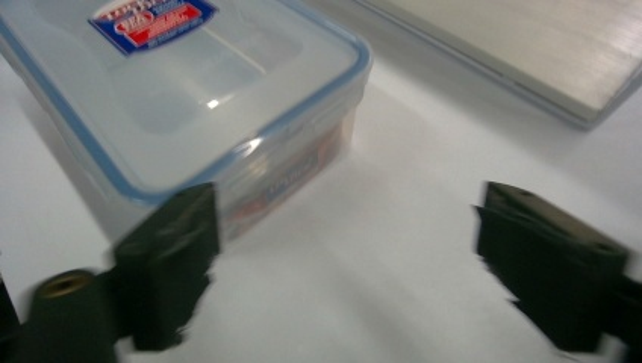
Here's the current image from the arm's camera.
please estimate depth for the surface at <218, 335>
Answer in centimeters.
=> 15.2
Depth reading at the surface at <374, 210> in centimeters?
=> 18.4
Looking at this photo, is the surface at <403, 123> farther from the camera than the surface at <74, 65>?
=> Yes
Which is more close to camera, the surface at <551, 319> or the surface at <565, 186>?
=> surface at <551, 319>
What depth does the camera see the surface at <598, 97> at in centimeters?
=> 20.8
